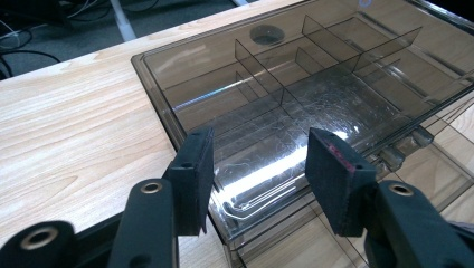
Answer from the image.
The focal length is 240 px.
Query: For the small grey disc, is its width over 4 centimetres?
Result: no
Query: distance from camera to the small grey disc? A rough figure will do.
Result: 21 centimetres
